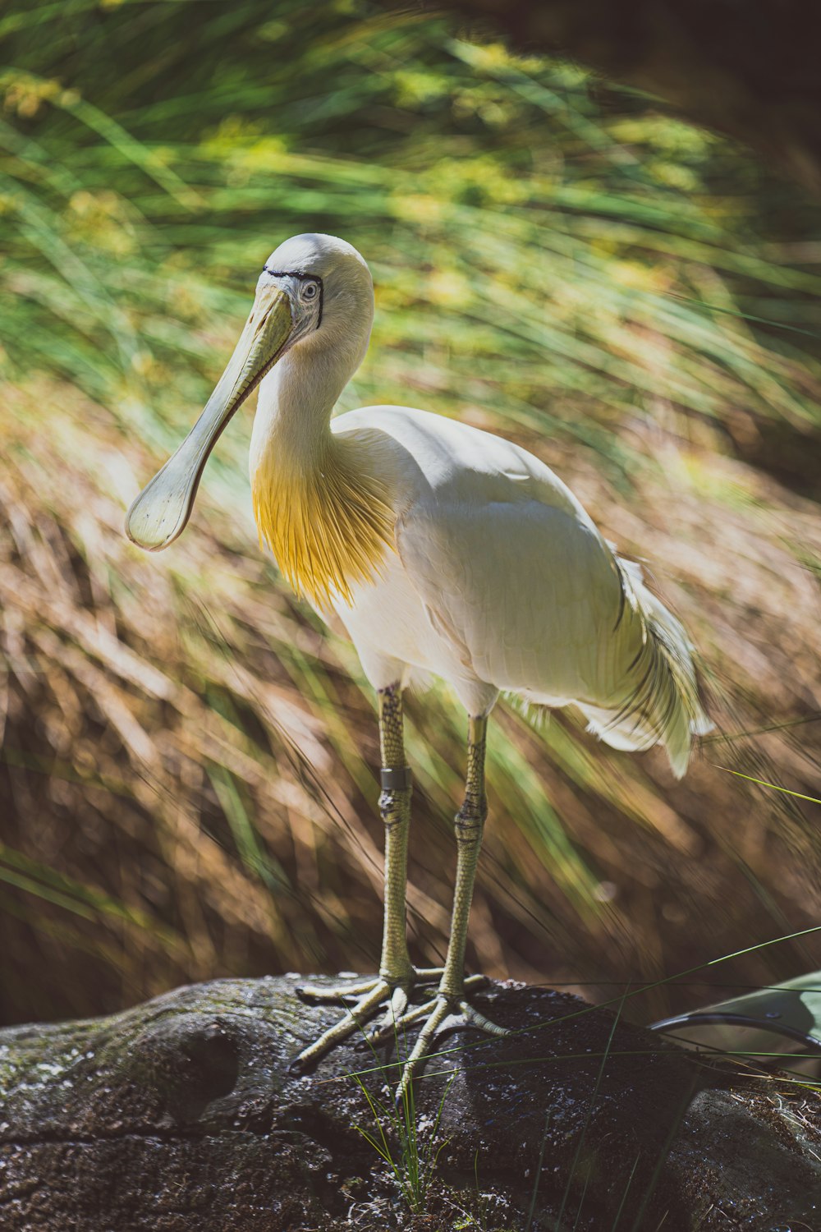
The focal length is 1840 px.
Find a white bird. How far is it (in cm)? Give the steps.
Position in the image: (422, 579)
Endpoints: (287, 241), (496, 1029)
Apparent size = √((496 - 287)² + (1029 - 241)²) = 815 px
Actual size ≈ 64.0 cm
Depth = focal length · actual size / apparent size = 1840 · 64.0 / 815 = 144.5 cm
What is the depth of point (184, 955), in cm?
206.7
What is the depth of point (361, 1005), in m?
1.513
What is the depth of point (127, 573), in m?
2.019
